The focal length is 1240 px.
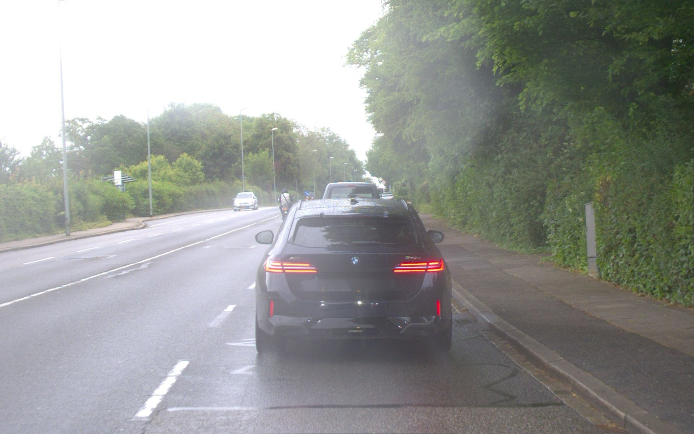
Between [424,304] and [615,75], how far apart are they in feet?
33.0

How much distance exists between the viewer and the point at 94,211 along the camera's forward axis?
6236 centimetres

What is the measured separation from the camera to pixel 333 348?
10.7 meters

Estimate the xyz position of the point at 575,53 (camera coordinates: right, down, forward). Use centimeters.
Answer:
(409, -280, 2191)

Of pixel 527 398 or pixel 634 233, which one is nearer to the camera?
pixel 527 398

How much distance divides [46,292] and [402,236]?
1007cm

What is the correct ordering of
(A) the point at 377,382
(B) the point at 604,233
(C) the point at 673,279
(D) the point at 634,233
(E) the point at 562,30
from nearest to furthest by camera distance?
(A) the point at 377,382 → (C) the point at 673,279 → (D) the point at 634,233 → (B) the point at 604,233 → (E) the point at 562,30

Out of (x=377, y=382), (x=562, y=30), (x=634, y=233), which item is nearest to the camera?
(x=377, y=382)

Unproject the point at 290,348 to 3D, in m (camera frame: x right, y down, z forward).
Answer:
(-0.48, 1.18, 10.83)

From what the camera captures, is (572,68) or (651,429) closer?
(651,429)

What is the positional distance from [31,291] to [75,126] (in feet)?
109

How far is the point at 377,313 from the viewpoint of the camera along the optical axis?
35.0 ft

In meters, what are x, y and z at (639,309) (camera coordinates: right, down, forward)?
(3.48, 1.13, 14.58)

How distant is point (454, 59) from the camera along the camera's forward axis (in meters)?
31.1

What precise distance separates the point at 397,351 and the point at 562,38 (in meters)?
9.86

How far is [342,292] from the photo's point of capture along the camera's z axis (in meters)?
10.7

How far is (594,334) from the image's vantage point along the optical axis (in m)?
12.3

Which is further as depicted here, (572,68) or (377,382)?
(572,68)

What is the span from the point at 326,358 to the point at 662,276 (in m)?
6.43

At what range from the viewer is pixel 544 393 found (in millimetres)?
10000

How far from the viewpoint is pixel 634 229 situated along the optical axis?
16.5 m

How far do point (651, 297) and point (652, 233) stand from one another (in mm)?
841

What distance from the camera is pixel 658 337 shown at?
473 inches
